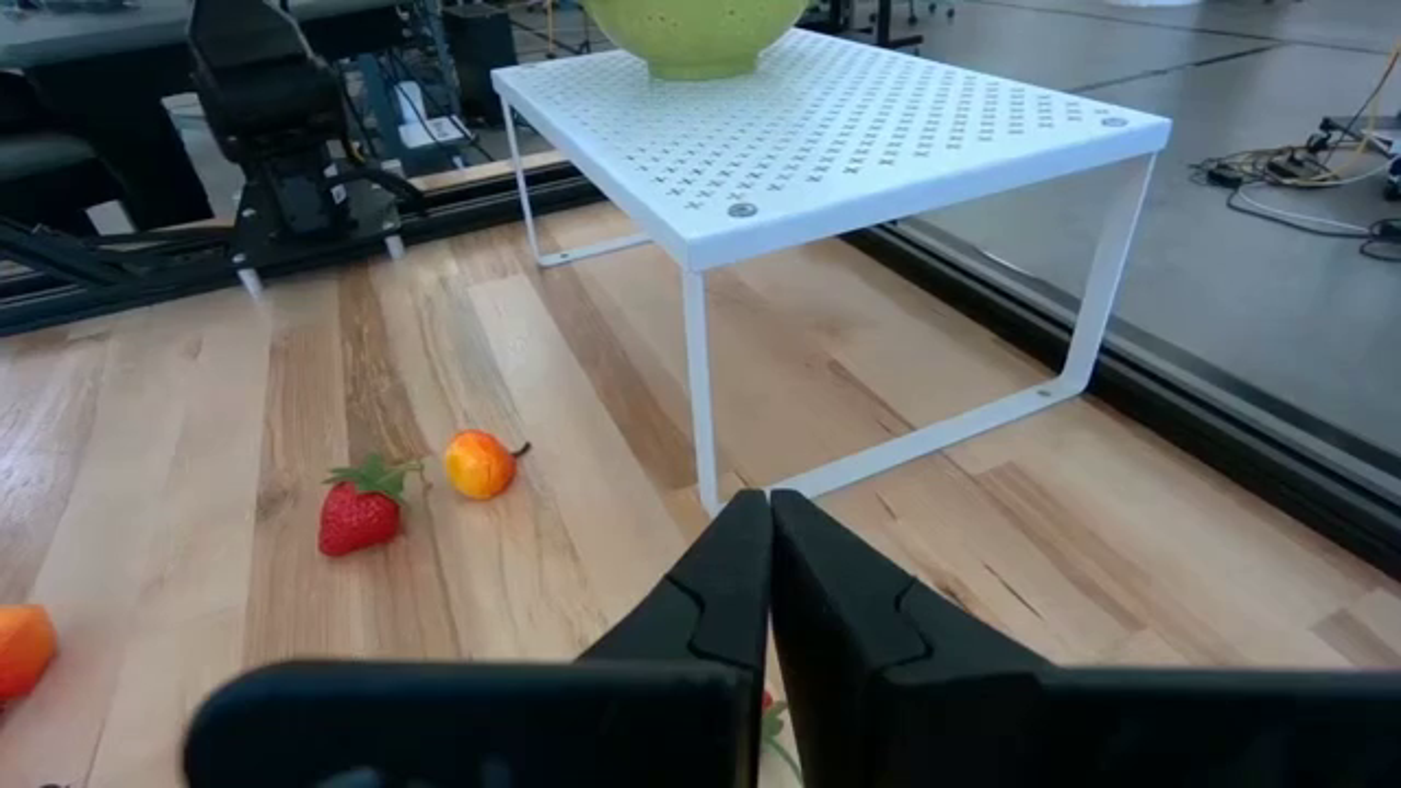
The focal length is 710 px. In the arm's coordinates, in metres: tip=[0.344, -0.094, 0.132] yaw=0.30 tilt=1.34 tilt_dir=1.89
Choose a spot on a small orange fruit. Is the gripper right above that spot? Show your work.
Small orange fruit: at (478, 460)
Where the gripper would land: below the picture
Gap right in the picture ≈ -0.126 m
Gap up in the picture ≈ 0.172 m
Picture right, in the arm's axes = (cos(yaw), sin(yaw)) = (cos(0.30), sin(0.30)) = (0.955, 0.296)
Picture up, in the arm's axes = (-sin(yaw), cos(yaw)) = (-0.296, 0.955)
Move = gap right × picture right + gap up × picture up = -0.126 × (0.955, 0.296) + 0.172 × (-0.296, 0.955) = (-0.171, 0.127) m
Target = tip + move = (0.344, -0.094) + (-0.171, 0.127) = (0.173, 0.033) m
Distance to move = √((-0.171)² + 0.127²) = 0.213 m
Lined up (within 0.02 m)? 0.213 ≥ 0.02, so no
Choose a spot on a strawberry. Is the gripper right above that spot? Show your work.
Strawberry: at (362, 504)
Where the gripper would land: below the picture
Gap right in the picture ≈ -0.168 m
Gap up in the picture ≈ 0.143 m
Picture right, in the arm's axes = (cos(yaw), sin(yaw)) = (cos(0.30), sin(0.30)) = (0.955, 0.296)
Picture up, in the arm's axes = (-sin(yaw), cos(yaw)) = (-0.296, 0.955)
Move = gap right × picture right + gap up × picture up = -0.168 × (0.955, 0.296) + 0.143 × (-0.296, 0.955) = (-0.203, 0.087) m
Target = tip + move = (0.344, -0.094) + (-0.203, 0.087) = (0.141, -0.007) m
Distance to move = √((-0.203)² + 0.087²) = 0.221 m
Lined up (within 0.02 m)? 0.221 ≥ 0.02, so no
